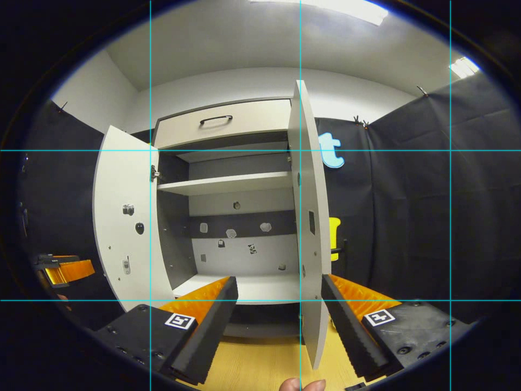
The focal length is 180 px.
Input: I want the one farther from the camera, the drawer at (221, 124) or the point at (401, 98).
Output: The point at (401, 98).
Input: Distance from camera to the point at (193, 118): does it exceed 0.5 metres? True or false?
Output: False.
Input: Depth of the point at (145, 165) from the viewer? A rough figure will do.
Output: 0.28 metres.
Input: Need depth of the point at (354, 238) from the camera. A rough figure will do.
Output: 0.56 metres.
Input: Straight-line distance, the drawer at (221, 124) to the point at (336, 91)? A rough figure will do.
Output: 1.01 metres.
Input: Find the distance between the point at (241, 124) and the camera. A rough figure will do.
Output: 0.31 metres.
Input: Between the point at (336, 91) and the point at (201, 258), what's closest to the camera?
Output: The point at (201, 258).
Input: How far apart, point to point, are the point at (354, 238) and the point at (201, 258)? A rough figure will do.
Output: 0.53 metres.
